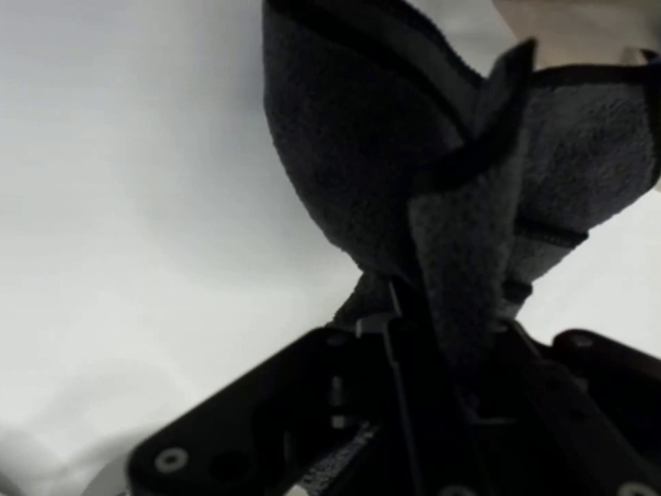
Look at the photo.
Out of the spot at pixel (209, 33) and the spot at pixel (317, 278), which is closer in?
The spot at pixel (209, 33).

What's the straight distance from the spot at pixel (192, 123) over to the spot at pixel (111, 111)?
1.5 inches.

What distance is the spot at pixel (192, 269) from the camera at?
11.4 inches.

I'd like the distance from the camera to the spot at pixel (111, 111).
9.6 inches.

Camera distance of the spot at pixel (597, 469)?
2.9 inches.

Using depth, how far is the spot at pixel (597, 469) from the spot at pixel (209, 33)?
9.0 inches.

Measure the straight-line distance from the spot at pixel (116, 244) to the spot at pixel (192, 269).
1.7 inches.

distance camera the spot at pixel (192, 123)
10.0 inches.

